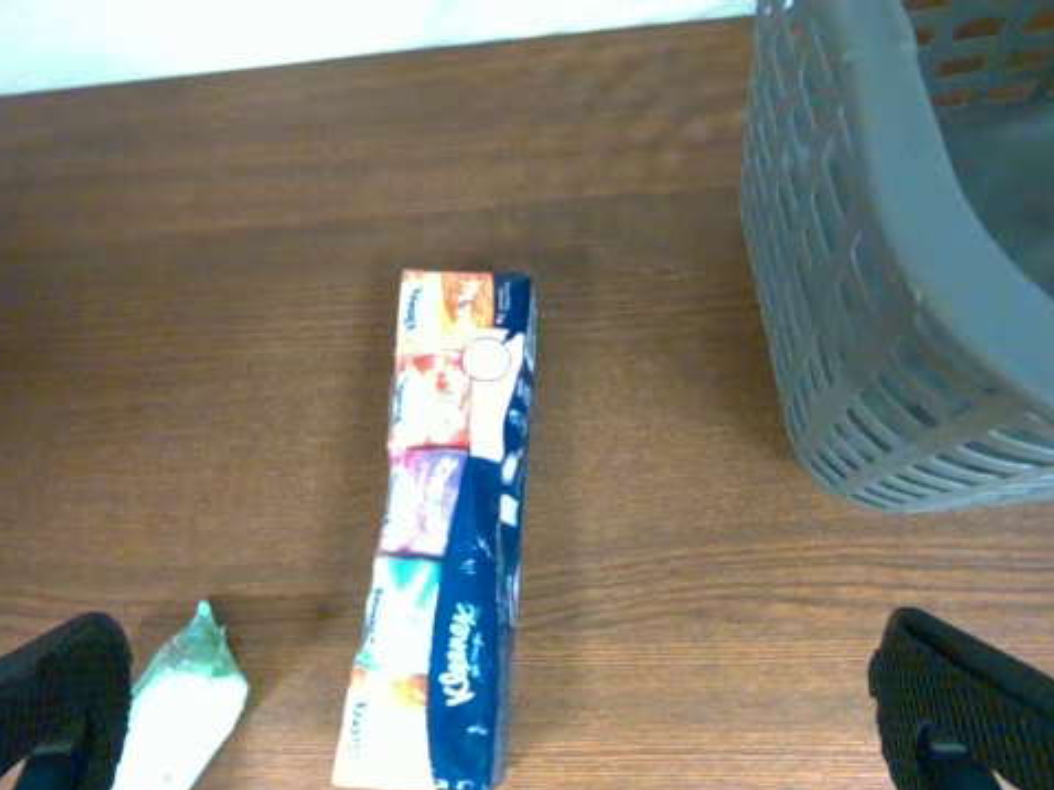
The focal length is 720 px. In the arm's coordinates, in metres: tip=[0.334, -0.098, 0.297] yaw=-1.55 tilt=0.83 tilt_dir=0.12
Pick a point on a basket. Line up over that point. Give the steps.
Basket: at (986, 195)
Where the gripper would land: (588, 673)
Offset right in the image ≈ 0.241 m
Offset up in the image ≈ 0.262 m
Image right, in the arm's axes = (cos(yaw), sin(yaw)) = (cos(-1.55), sin(-1.55)) = (0.021, -1.000)
Image up, in the arm's axes = (-sin(yaw), cos(yaw)) = (1.000, 0.021)
Move = offset right * image right + offset up * image up = 0.241 * (0.021, -1.000) + 0.262 * (1.000, 0.021) = (0.267, -0.235) m
Target = tip + move = (0.334, -0.098) + (0.267, -0.235) = (0.601, -0.333) m
Length of the move = sqrt(0.267^2 + (-0.235)^2) = 0.356 m
Lined up before the move (within 0.02 m)? 0.356 >= 0.02, so no
